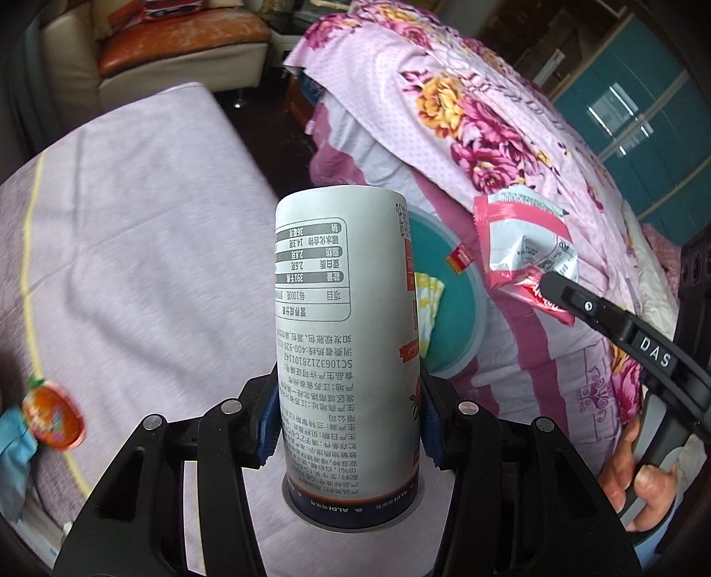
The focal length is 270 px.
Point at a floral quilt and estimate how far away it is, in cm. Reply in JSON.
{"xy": [480, 115], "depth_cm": 32.6}
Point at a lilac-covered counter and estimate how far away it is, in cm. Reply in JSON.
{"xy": [133, 231], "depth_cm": 16.8}
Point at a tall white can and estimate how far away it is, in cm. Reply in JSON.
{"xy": [342, 337], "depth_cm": 7.5}
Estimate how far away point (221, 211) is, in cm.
20.1
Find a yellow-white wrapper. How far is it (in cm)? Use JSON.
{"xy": [427, 297], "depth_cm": 39.6}
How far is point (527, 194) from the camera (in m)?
0.134
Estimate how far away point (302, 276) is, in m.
0.079
